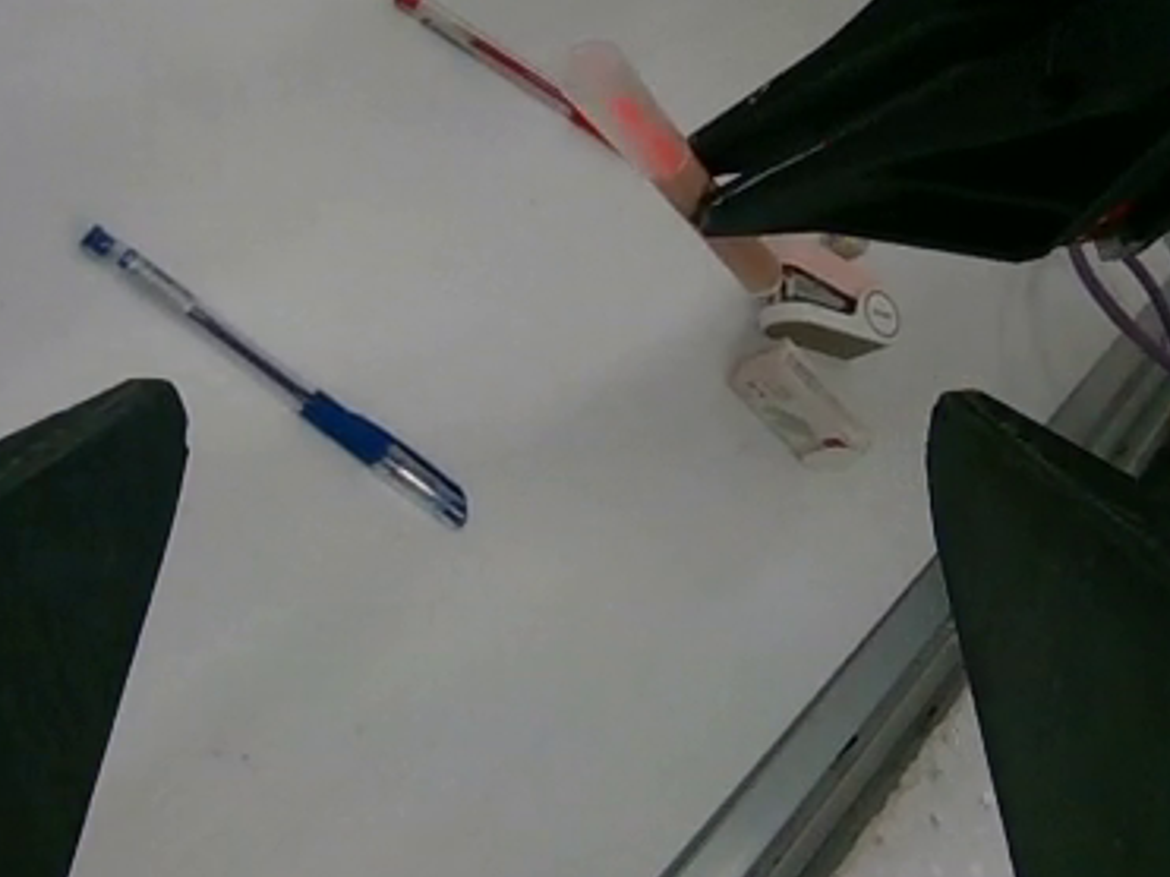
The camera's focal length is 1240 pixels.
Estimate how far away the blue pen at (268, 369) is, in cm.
39.0
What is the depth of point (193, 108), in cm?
40.1
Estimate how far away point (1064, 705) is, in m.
0.106
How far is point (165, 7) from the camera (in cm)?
40.7
